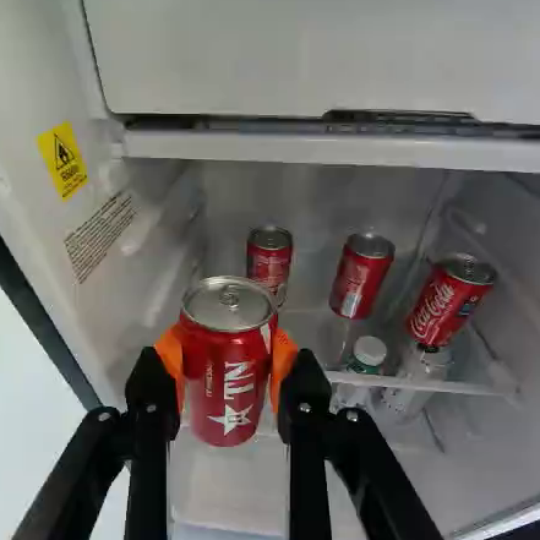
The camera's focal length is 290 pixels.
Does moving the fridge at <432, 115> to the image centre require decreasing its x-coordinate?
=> Yes.
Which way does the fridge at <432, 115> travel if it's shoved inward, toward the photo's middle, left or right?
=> Left.
